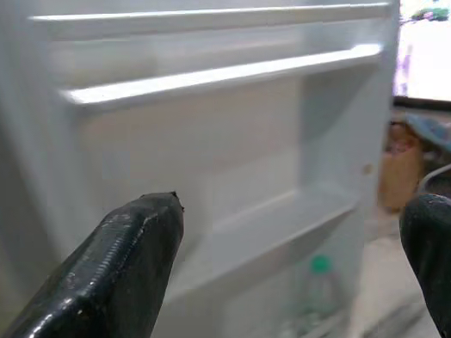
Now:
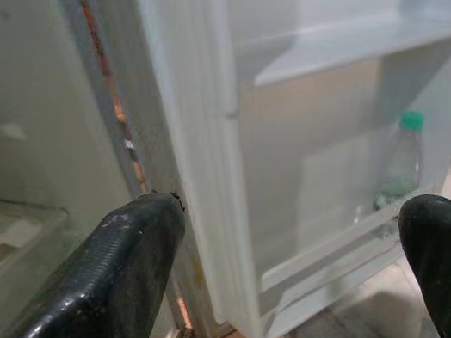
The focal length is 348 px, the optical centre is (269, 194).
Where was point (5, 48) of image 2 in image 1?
out of view
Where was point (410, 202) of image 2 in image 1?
on the gripper
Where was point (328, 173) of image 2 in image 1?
[251, 312]
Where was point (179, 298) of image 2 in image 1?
out of view
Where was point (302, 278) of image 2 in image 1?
out of view
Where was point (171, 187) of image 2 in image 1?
out of view
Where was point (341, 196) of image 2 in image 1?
[265, 324]
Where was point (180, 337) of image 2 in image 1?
out of view
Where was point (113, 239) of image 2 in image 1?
on the gripper
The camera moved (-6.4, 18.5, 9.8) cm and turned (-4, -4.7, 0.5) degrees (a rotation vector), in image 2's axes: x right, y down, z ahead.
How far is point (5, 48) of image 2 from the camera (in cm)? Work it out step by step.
Same point in image 1: out of view, so can't triangulate
Depth by eye ≈ 29.2 cm
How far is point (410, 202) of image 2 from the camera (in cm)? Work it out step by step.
Same point in image 1: it moves with the camera, so can't triangulate
Depth by eye ≈ 9.9 cm
